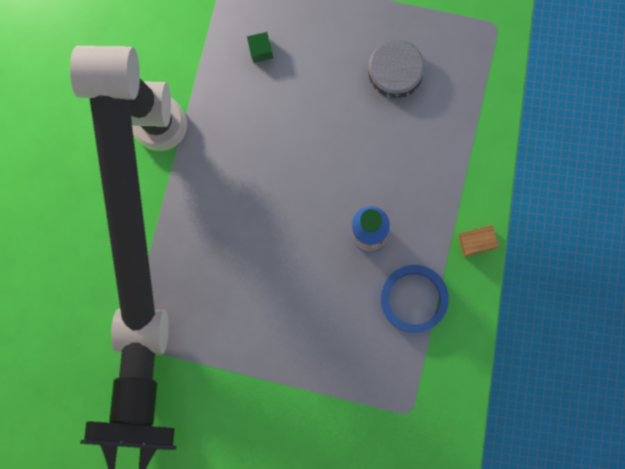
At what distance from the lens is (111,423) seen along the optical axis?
1.251 m

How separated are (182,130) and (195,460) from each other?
1.630 feet

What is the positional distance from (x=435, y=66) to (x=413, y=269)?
32.1 centimetres

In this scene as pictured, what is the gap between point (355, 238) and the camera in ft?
4.244

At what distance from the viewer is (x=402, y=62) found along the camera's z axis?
1.375 metres

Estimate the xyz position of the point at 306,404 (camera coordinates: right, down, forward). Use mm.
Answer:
(-9, 252, 1347)

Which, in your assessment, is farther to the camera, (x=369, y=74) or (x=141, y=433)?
(x=369, y=74)

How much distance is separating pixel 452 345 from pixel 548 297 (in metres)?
0.751

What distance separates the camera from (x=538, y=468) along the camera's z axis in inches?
77.86

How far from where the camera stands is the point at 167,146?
138.8cm

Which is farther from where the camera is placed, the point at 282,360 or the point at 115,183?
the point at 282,360

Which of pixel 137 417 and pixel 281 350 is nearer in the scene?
pixel 137 417

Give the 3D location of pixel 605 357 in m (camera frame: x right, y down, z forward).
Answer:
(0.649, 0.271, 2.003)

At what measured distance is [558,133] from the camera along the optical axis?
2077 mm

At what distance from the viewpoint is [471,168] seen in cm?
138.3

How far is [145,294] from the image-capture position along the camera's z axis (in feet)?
4.148

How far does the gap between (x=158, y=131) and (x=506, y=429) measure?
1.082m

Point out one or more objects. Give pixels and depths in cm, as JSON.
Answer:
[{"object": "can", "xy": [395, 68], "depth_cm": 137.4}]
